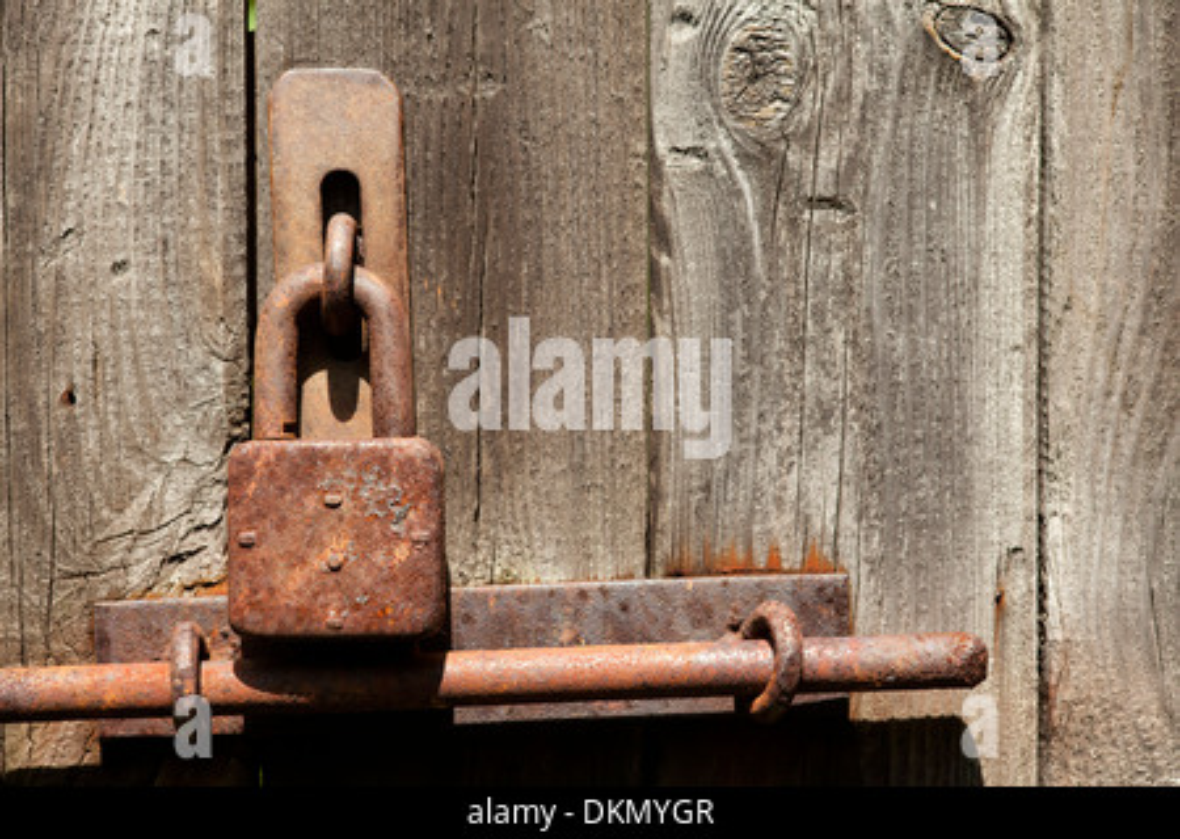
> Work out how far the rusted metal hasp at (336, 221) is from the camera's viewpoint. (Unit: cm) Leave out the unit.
46.8
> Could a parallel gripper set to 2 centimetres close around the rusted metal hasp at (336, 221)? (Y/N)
N
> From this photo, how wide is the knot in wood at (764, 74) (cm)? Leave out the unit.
2.9
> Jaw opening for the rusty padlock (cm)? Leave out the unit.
6.3
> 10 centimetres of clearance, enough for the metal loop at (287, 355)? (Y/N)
Y
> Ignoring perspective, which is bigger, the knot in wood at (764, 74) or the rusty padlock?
rusty padlock
